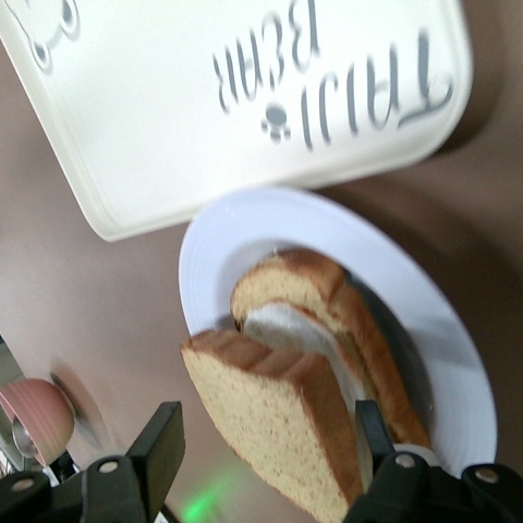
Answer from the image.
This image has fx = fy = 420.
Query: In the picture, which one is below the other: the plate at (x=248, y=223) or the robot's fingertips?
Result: the robot's fingertips
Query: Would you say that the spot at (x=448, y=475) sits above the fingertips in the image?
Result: nope
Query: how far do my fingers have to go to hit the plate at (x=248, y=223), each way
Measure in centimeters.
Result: 1.5 left / 7.3 up / 7.7 forward
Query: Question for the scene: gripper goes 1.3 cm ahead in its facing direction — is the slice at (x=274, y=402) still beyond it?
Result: yep
